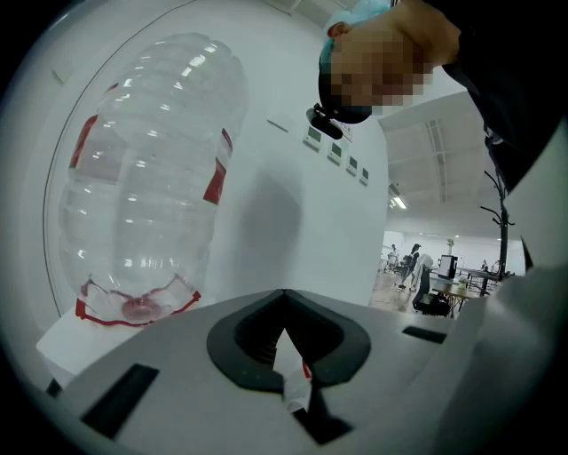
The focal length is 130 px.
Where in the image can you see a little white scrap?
(292, 372)

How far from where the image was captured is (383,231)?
83.2 cm

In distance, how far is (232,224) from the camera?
1.154ft

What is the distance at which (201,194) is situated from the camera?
15.9 centimetres

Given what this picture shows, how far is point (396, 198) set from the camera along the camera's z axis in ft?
12.424

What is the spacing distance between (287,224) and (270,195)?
110mm

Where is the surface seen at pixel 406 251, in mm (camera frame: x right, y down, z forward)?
(4697, 946, 3954)

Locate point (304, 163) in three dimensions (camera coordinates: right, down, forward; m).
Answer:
(0.082, -0.234, 0.465)

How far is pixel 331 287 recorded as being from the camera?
56.3 centimetres

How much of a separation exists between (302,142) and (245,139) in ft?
0.716

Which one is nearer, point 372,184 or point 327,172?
point 327,172

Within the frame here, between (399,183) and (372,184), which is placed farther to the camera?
(399,183)

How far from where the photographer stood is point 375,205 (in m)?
0.749

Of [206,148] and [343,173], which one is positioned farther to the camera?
[343,173]

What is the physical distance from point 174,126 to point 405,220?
19.826 feet

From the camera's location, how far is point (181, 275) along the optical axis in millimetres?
208

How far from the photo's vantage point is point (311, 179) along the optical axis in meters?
0.481

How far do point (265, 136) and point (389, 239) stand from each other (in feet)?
19.752
